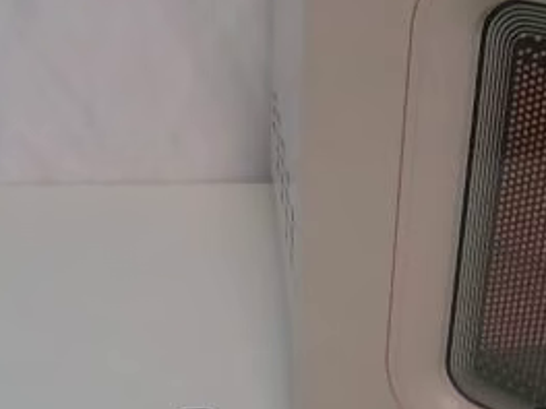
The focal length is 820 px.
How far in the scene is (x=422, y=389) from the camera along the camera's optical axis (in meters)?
0.291

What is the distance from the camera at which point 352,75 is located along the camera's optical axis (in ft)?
0.780

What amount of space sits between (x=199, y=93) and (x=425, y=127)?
1.075ft

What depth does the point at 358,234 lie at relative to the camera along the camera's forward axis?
26.2 cm

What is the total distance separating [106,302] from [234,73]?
0.188 meters

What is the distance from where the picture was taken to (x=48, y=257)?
0.483 meters

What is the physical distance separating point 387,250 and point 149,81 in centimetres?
32.2

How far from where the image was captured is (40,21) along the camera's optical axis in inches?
20.73

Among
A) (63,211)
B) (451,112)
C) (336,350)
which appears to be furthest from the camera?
(63,211)

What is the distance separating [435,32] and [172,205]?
1.115 ft

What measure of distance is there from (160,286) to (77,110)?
16.3 cm

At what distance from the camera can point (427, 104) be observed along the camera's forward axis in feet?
0.796

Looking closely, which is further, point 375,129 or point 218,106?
point 218,106

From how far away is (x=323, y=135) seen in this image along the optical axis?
24.6 centimetres

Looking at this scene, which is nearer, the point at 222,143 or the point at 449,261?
the point at 449,261

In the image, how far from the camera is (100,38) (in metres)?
0.534

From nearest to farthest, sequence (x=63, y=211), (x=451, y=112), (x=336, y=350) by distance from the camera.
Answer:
(x=451, y=112), (x=336, y=350), (x=63, y=211)

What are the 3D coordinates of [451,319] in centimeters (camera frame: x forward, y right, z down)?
(27.8, 6.1, 3.9)

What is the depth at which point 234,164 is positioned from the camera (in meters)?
0.580

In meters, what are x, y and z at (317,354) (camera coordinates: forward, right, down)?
(0.285, 0.016, 0.051)

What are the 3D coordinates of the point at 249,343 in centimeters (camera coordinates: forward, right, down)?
(40.6, -1.1, 6.8)

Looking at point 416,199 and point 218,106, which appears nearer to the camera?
point 416,199

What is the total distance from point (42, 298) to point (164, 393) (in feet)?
0.355
